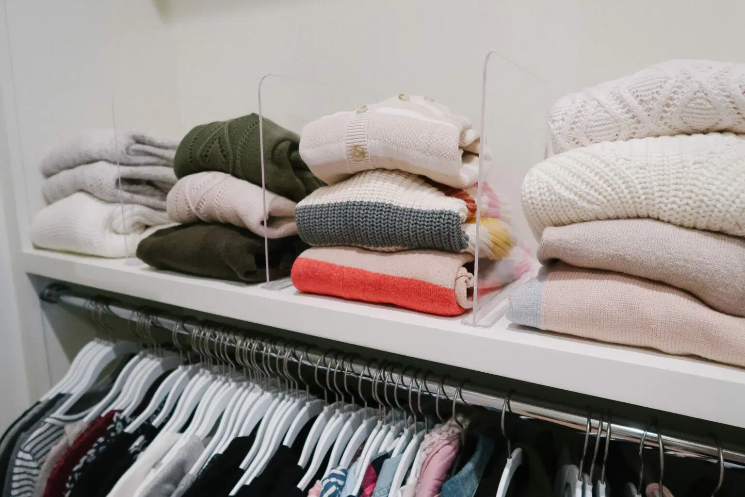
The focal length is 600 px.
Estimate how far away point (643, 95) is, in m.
0.644
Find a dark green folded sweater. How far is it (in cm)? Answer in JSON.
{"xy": [219, 253], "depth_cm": 84.1}
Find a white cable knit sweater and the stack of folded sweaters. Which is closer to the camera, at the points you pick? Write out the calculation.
White cable knit sweater: at (94, 225), depth ≈ 102.7 cm
Stack of folded sweaters: at (401, 208), depth ≈ 72.1 cm
Compare the depths: 72.1 < 102.7
Closer: stack of folded sweaters
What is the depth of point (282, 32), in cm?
111.6
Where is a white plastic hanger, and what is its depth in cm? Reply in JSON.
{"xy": [97, 370], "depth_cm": 106.4}
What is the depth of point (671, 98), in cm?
62.9
